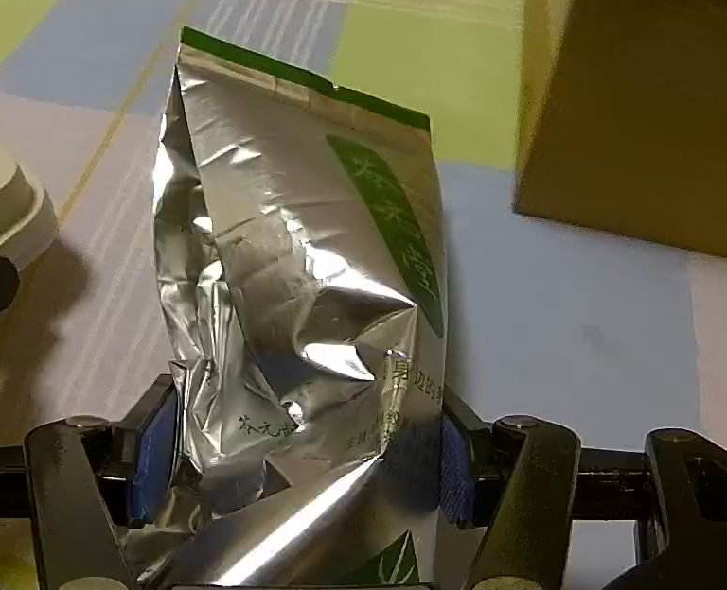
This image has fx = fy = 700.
[INFO] the surface at (597, 417) observed depth: 0.204 m
[INFO] the surface at (362, 225) z distance from camera: 0.127 m
[INFO] the surface at (362, 225) ↔ the surface at (72, 226) distance: 0.144 m
[INFO] lens-to-surface at (281, 474) distance: 0.108 m
[INFO] depth of the surface at (72, 226): 0.230 m
